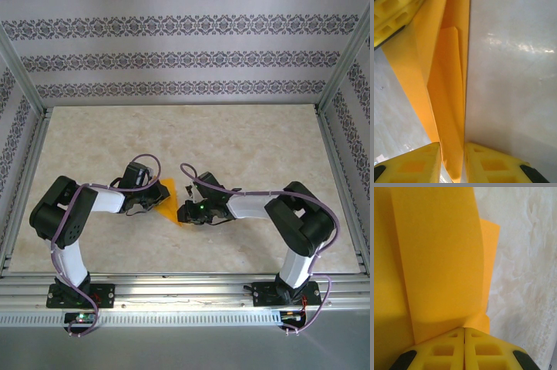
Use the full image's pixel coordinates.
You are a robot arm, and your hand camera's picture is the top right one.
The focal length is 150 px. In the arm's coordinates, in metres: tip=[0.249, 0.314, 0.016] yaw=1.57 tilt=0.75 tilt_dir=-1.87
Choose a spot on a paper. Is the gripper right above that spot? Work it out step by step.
Paper: pixel (446, 98)
Going straight down, the gripper lands at: (457, 147)
Error right in the picture ~ -0.008 m
Error up in the picture ~ 0.030 m
Picture right, in the arm's axes = (cos(yaw), sin(yaw)) = (cos(1.57), sin(1.57)) = (0.001, 1.000)
Picture up, in the arm's axes = (-sin(yaw), cos(yaw)) = (-1.000, 0.001)
Move = error right * picture right + error up * picture up = -0.008 * (0.001, 1.000) + 0.030 * (-1.000, 0.001) = (-0.030, -0.008) m
Goal = tip + move = (0.249, 0.314) + (-0.030, -0.008) = (0.219, 0.306) m
Length of the move = sqrt((-0.030)**2 + (-0.008)**2) = 0.031 m
Lined up (within 0.02 m)? 0.031 >= 0.02, so no
